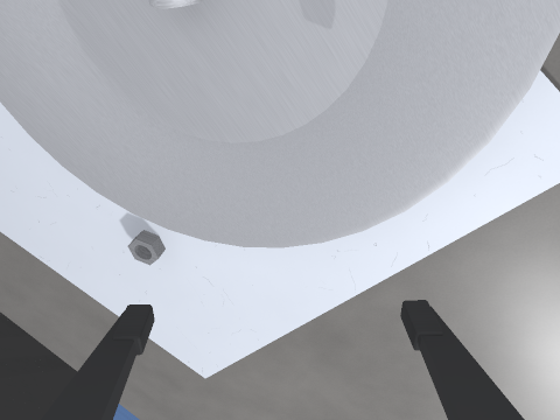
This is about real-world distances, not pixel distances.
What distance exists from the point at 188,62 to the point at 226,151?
0.125 feet

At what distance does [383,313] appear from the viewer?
220 mm

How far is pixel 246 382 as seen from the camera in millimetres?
295

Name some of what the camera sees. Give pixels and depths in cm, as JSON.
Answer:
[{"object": "nut", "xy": [148, 242], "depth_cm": 22.4}]

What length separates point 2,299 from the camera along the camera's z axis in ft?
1.06

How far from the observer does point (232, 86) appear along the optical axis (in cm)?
16.2

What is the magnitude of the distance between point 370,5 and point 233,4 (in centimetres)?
4.6

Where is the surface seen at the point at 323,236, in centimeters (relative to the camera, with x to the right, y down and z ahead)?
(1.8, 1.1, 17.7)

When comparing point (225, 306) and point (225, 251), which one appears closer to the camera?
point (225, 251)

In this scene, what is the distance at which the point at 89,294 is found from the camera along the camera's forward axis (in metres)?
0.28

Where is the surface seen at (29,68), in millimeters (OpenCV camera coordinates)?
(-104, -59, 174)

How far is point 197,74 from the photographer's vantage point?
6.43 inches

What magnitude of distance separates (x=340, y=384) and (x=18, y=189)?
225mm

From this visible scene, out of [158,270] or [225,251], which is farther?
[158,270]

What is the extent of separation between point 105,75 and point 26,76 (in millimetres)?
34

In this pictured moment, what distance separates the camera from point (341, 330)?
9.32 inches

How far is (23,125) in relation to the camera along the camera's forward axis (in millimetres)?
187
